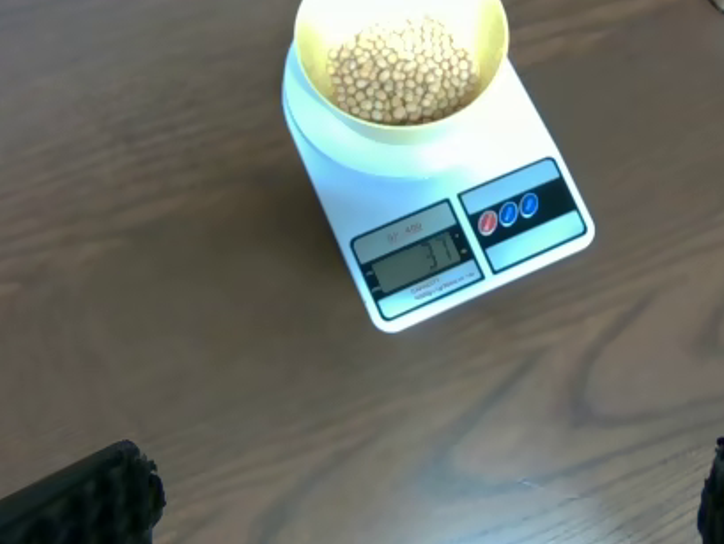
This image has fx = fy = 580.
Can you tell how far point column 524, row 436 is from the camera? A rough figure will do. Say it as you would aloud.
thirty-three centimetres
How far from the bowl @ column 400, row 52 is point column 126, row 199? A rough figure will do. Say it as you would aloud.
twenty centimetres
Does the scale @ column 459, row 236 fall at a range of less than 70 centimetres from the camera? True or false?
true
